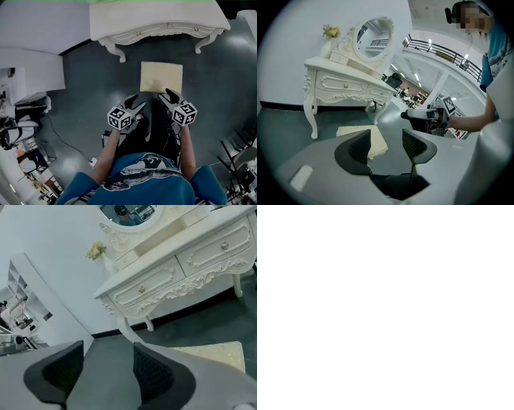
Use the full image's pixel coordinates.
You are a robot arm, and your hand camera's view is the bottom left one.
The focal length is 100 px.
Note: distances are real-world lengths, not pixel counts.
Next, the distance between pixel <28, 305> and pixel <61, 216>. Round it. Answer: 67 inches.
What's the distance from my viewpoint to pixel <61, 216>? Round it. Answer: 24 inches.
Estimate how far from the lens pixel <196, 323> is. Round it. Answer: 37 inches.
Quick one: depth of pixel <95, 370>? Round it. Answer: 48 inches.
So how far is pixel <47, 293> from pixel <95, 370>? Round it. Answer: 50 inches.
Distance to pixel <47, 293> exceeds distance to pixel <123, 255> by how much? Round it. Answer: 21 inches.
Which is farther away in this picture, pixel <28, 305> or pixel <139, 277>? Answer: Pixel <28, 305>.
